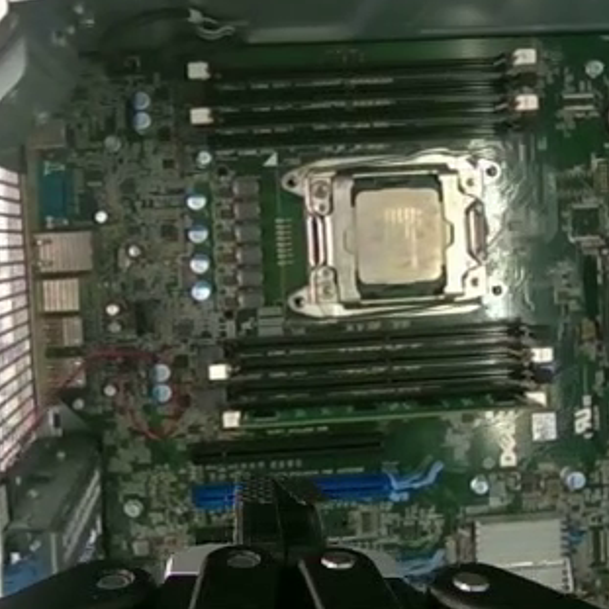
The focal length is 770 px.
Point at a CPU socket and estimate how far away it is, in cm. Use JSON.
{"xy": [396, 224], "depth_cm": 35.3}
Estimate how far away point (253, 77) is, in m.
0.352
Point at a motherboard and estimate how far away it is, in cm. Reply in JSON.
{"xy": [318, 263], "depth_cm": 35.6}
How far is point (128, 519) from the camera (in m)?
0.361
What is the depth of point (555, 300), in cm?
36.4
